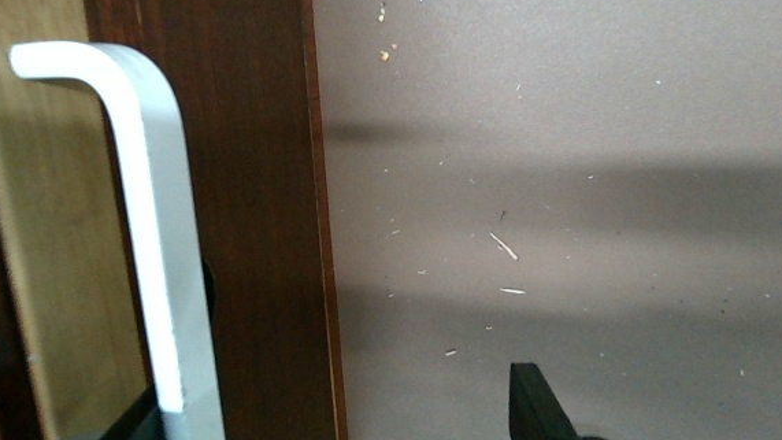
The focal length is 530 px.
**Question:** Does the white handle sit on the left-hand side of the gripper in this picture? Reply YES or NO.
**Answer:** YES.

**Question:** camera view, up or down, to get the fingers pointed at the white handle
**Answer:** Up.

